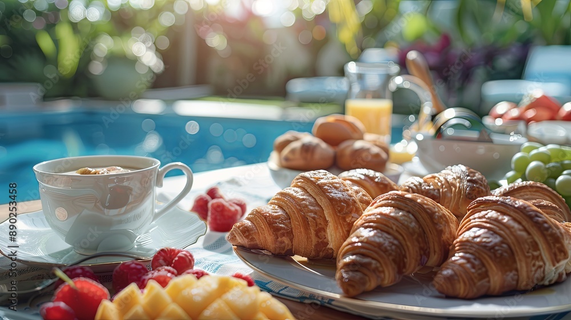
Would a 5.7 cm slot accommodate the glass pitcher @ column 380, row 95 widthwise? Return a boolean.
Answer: false
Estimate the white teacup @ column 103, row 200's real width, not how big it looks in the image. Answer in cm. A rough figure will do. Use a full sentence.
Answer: The width of the white teacup @ column 103, row 200 is 8 cm.
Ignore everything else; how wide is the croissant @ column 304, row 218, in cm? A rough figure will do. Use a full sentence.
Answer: The croissant @ column 304, row 218 is approximately 7 cm in width.
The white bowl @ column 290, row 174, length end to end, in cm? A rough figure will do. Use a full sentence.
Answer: At full length, the white bowl @ column 290, row 174 measures close to 15 cm.
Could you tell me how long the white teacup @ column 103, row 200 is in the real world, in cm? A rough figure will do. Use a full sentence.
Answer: The longest side of the white teacup @ column 103, row 200 is approximately 13 cm.
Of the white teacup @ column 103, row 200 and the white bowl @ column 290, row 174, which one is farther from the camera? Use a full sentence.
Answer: Out of the white bowl @ column 290, row 174 and the white teacup @ column 103, row 200, the one further from the camera is the white bowl.
